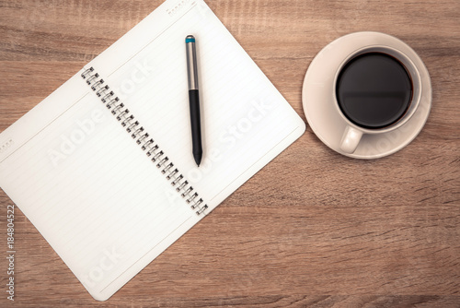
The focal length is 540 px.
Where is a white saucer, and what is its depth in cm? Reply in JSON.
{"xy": [328, 111], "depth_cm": 60.9}
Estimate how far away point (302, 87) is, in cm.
63.4
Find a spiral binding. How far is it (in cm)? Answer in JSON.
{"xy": [143, 139], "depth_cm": 63.3}
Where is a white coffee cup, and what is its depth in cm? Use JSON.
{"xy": [415, 101], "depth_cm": 56.2}
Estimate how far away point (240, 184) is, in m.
0.631
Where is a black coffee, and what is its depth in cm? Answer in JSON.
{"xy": [373, 90], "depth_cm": 58.1}
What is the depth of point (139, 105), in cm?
63.5
